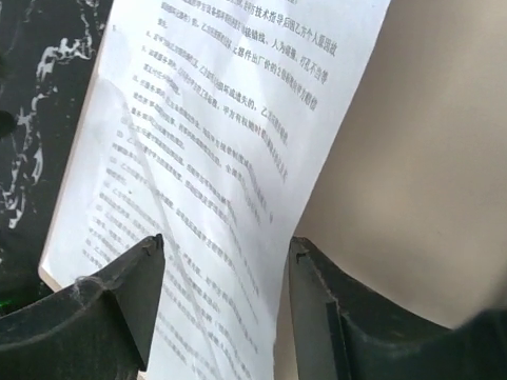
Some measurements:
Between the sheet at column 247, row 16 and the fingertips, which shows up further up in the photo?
the sheet at column 247, row 16
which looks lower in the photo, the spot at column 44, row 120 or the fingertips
the fingertips
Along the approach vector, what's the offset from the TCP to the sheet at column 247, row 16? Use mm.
roughly 121 millimetres
